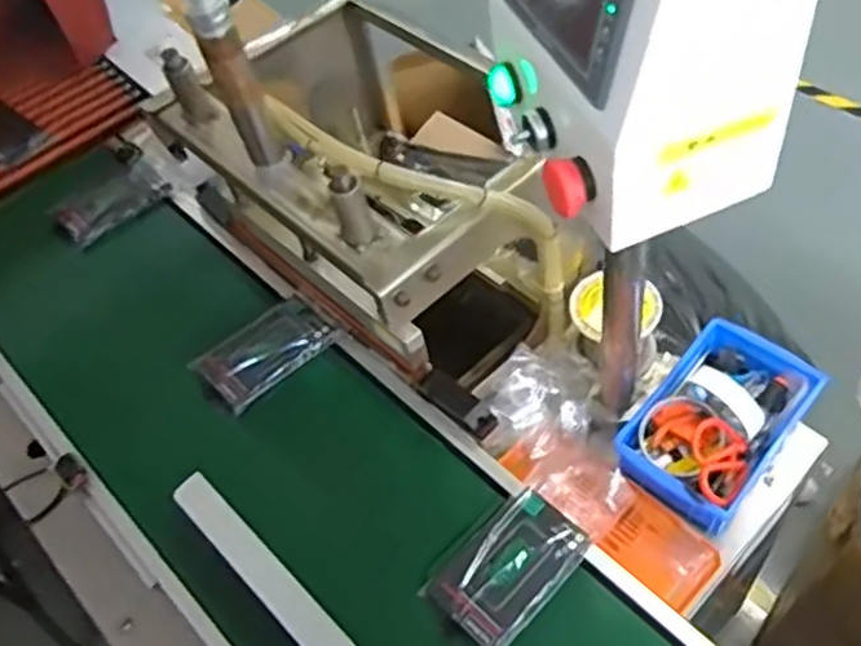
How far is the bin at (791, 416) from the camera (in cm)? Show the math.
Edges: (771, 341), (660, 500)
True size ≈ 20.5 cm
Size in pixels = sqrt((771 - 660)^2 + (500 - 341)^2) = 194 px
Focal length ≈ 800 px
Distance = focal length * true size / size in pixels = 800 * 20.5 / 194 = 84.5 cm
